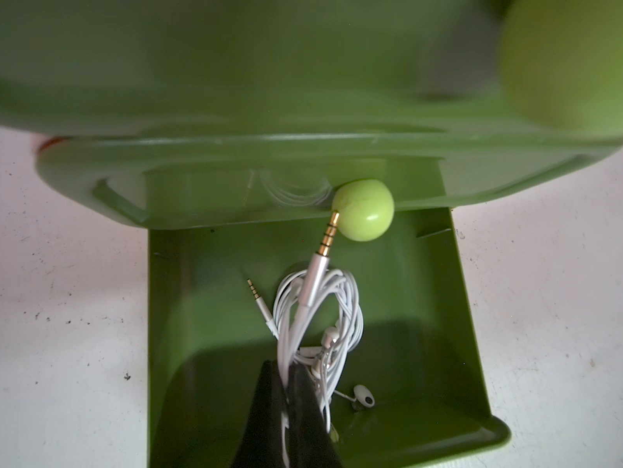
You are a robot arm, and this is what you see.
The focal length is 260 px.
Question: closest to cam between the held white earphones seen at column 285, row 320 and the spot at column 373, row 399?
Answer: The held white earphones seen at column 285, row 320.

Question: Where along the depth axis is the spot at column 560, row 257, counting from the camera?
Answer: 27.4 cm.

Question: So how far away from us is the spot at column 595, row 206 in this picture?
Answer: 29.9 cm.

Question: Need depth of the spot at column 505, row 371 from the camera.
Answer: 23.6 cm.

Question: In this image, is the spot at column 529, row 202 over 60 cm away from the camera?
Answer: No.

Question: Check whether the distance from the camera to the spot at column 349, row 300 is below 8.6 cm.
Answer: No.

